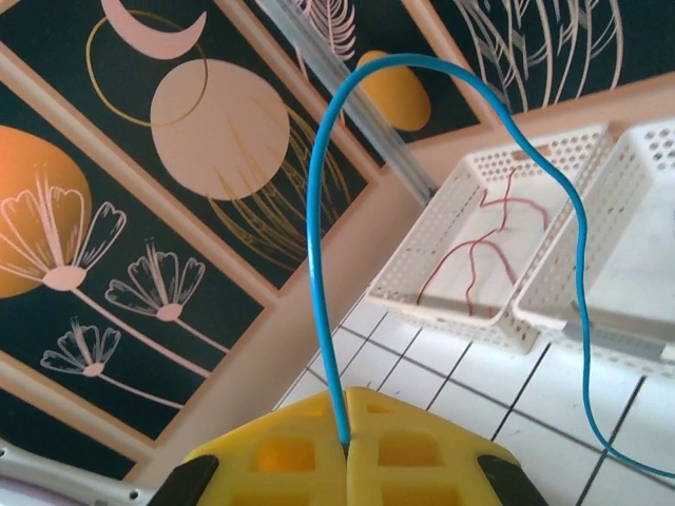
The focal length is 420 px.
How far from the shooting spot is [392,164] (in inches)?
36.52

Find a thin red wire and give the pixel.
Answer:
[475, 242]

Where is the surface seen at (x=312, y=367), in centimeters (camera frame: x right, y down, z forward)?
(-4.5, 20.3, 76.9)

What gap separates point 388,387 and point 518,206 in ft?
1.18

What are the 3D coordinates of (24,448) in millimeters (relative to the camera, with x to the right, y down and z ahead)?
(-492, 301, 650)

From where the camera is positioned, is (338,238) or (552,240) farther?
(338,238)

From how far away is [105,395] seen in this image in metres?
0.70

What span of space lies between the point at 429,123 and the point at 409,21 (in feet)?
0.68

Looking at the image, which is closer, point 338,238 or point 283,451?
point 283,451

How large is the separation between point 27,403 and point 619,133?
0.96m

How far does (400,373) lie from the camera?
60.6 centimetres

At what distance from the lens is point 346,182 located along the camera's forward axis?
2.923 ft

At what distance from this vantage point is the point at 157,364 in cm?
73.4

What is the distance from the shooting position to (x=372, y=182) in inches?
36.25

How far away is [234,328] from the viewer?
0.80 metres

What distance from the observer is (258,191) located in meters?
0.80

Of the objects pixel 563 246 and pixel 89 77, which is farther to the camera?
pixel 89 77

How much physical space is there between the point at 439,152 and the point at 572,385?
1.824ft
